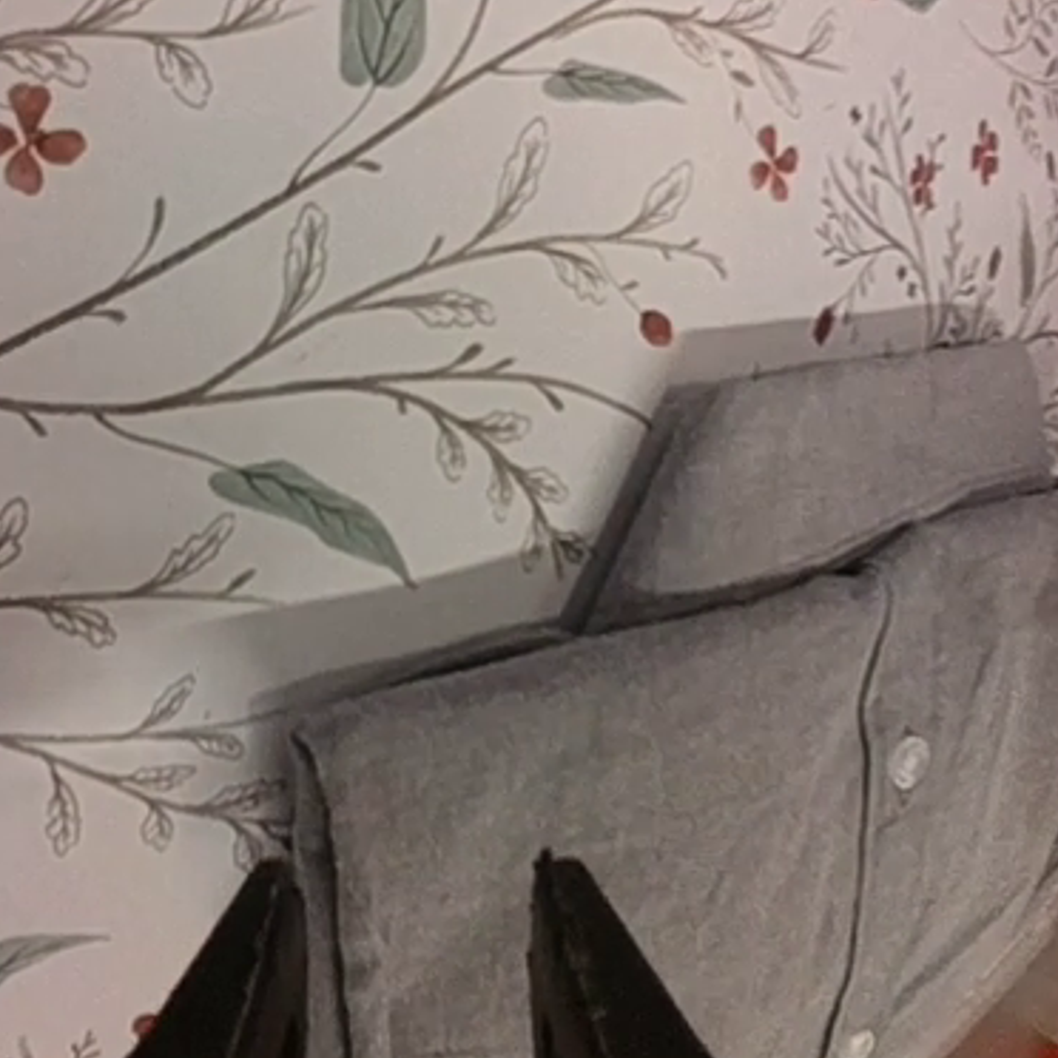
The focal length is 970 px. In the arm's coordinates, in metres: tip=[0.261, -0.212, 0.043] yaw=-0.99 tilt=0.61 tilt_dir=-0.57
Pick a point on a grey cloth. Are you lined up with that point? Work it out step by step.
Grey cloth: at (786, 473)
Going straight down, the gripper lands at: (304, 780)
Gap right in the picture ≈ 0.094 m
Gap up in the picture ≈ 0.026 m
Picture right, in the arm's axes = (cos(yaw), sin(yaw)) = (cos(-0.99), sin(-0.99)) = (0.549, -0.836)
Picture up, in the arm's axes = (-sin(yaw), cos(yaw)) = (0.836, 0.549)
Move = gap right × picture right + gap up × picture up = 0.094 × (0.549, -0.836) + 0.026 × (0.836, 0.549) = (0.073, -0.064) m
New position = tip + move = (0.261, -0.212) + (0.073, -0.064) = (0.334, -0.276) m
Length of the move = √(0.073² + (-0.064)²) = 0.097 m
Lined up (within 0.02 m)? 0.097 ≥ 0.02, so no
